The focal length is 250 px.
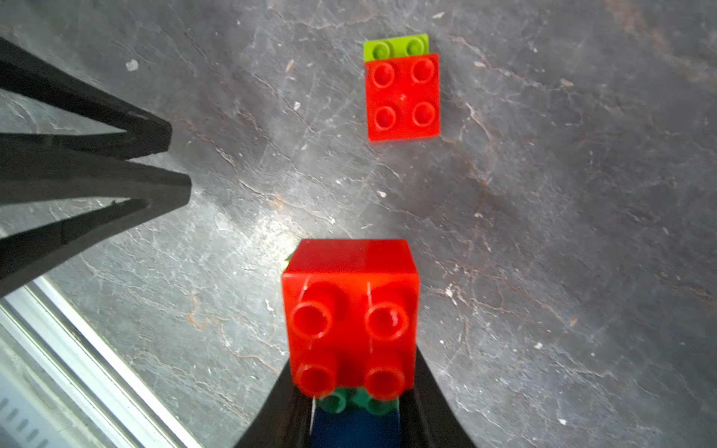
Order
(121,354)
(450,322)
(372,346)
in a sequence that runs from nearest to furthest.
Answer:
(372,346) < (450,322) < (121,354)

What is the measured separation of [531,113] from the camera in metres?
0.140

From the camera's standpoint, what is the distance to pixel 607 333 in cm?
15.3

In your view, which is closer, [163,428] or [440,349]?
[440,349]

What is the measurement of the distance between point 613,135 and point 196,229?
25.5cm

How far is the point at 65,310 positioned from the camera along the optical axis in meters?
0.187

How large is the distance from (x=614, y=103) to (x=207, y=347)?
288mm

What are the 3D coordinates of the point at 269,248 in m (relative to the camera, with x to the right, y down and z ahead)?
(-0.055, 0.018, 0.165)

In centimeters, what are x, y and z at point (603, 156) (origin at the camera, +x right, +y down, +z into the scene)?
(14.0, -3.2, 14.0)

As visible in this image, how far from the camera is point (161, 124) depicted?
0.117 meters

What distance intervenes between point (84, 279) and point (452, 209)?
0.260 metres

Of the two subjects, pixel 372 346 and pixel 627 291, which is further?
pixel 627 291

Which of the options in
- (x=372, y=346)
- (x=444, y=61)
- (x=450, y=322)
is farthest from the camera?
(x=450, y=322)

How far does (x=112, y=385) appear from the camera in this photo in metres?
0.193

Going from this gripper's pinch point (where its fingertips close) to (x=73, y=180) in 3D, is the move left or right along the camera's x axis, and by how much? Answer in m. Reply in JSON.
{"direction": "left", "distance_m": 0.086}

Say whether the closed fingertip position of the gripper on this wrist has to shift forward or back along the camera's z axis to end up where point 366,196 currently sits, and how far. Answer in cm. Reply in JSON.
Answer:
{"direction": "forward", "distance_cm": 6.0}

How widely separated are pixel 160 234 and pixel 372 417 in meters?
0.175

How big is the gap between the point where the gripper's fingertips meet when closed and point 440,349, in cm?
9.4

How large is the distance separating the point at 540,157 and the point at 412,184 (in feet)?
0.239

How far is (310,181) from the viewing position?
0.157 m

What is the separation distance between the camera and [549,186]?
14.5 cm

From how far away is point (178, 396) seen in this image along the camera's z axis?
187 mm

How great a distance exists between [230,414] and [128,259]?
0.127 metres

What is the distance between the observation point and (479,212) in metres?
0.150

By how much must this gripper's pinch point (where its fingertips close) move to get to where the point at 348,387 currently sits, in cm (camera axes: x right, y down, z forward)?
(-0.2, -0.9, -2.9)

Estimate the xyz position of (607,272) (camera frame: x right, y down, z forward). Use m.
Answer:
(0.151, 0.030, 0.148)
